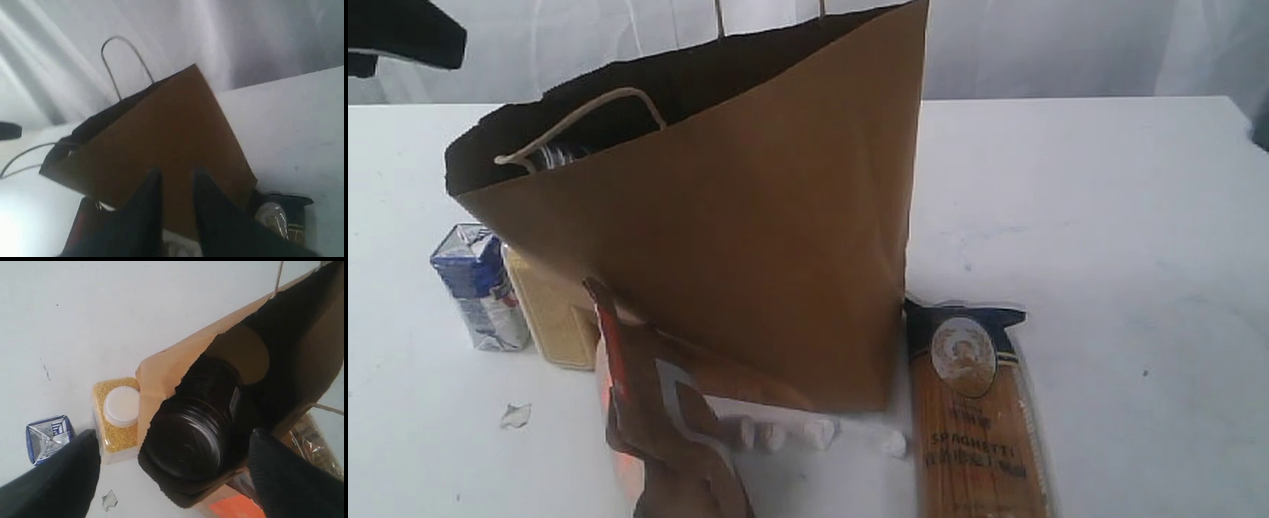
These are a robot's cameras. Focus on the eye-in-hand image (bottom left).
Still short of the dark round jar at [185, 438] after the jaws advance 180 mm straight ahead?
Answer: No
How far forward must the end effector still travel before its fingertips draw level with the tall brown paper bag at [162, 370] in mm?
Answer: 113 mm
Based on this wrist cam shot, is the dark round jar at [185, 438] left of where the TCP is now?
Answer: No
